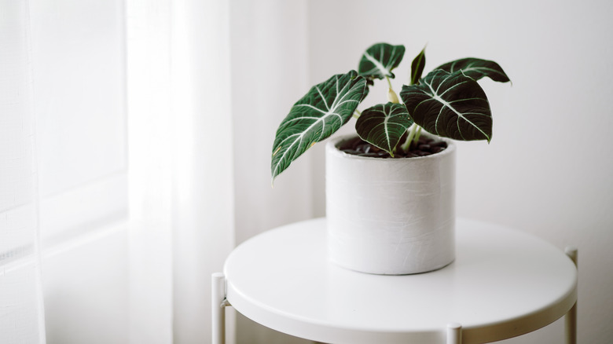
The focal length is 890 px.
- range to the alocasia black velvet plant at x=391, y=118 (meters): 0.922
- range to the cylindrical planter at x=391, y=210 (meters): 0.960
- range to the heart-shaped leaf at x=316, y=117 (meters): 0.957
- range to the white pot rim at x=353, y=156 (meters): 0.969
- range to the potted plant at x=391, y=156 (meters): 0.979
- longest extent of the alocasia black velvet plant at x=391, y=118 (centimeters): 24.3
